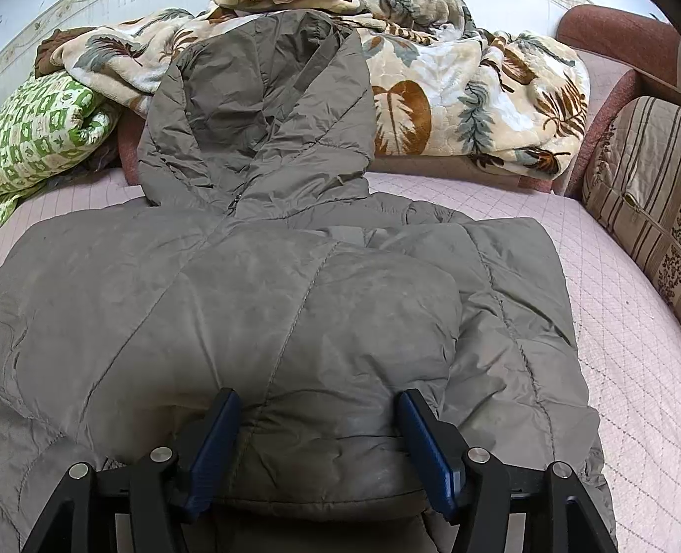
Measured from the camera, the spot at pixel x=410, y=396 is 100 mm away.
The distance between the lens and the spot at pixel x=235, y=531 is 81 mm.
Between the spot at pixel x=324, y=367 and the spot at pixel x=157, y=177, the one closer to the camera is the spot at pixel x=324, y=367.
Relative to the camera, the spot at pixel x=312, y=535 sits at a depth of 84 mm.
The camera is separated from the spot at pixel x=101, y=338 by 106 mm.
